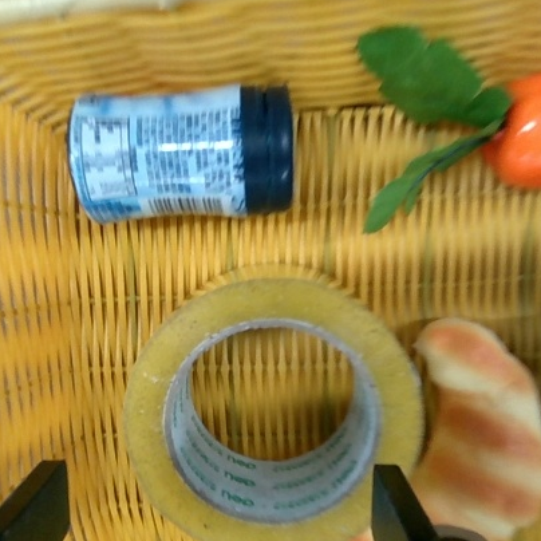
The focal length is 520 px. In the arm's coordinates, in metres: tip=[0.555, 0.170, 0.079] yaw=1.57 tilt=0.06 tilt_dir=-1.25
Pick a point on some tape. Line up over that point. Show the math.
Tape: pixel (273, 417)
Spot straight below the gripper: (244, 390)
Error right in the image ~ 0.014 m
Error up in the image ~ -0.015 m
Image right, in the arm's axes = (cos(yaw), sin(yaw)) = (cos(1.57), sin(1.57)) = (0.001, 1.000)
Image up, in the arm's axes = (-sin(yaw), cos(yaw)) = (-1.000, 0.001)
Move = error right * image right + error up * image up = 0.014 * (0.001, 1.000) + (-0.015) * (-1.000, 0.001) = (0.015, 0.014) m
Target = tip + move = (0.555, 0.170) + (0.015, 0.014) = (0.570, 0.184) m
Length of the move = sqrt(0.015**2 + 0.014**2) = 0.021 m
Lined up before moving (within 0.02 m)? 0.021 >= 0.02, so no
